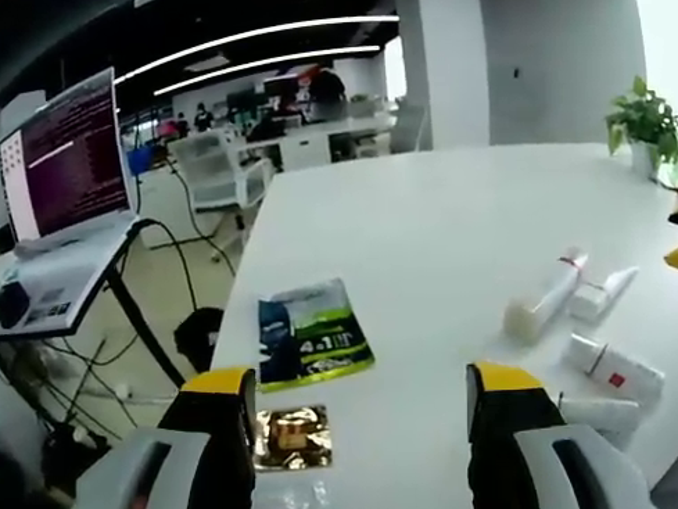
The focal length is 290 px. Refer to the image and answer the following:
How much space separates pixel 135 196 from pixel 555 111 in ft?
11.026

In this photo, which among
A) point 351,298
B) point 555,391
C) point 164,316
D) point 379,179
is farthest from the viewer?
point 164,316

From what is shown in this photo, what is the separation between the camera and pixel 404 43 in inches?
104.07

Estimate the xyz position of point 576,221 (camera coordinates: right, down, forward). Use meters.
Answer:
(0.462, -0.057, 0.436)

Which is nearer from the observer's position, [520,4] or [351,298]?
[351,298]

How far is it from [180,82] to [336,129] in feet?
11.306

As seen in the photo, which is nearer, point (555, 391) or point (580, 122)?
point (555, 391)

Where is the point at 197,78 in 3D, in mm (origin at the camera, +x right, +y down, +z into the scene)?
(-2379, -2780, 3749)

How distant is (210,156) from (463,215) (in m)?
1.662

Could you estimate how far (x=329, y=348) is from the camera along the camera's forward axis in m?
0.297

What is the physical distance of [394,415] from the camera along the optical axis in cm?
21.8

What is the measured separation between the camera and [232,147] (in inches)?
64.32

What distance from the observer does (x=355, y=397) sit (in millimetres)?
242

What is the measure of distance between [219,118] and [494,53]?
157.99 inches

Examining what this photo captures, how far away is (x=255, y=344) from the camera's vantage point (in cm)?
31.6

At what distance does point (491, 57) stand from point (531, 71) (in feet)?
2.407

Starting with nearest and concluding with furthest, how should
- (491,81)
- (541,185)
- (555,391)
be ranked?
(555,391), (541,185), (491,81)

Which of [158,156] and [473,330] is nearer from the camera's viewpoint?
[473,330]

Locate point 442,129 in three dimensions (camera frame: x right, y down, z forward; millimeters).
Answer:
(1041, -1259, 2651)

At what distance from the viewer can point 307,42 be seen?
3.826 m

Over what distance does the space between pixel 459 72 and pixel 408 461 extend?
3.152 metres

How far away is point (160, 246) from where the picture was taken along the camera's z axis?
8.329 feet

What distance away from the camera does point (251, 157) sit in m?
2.442
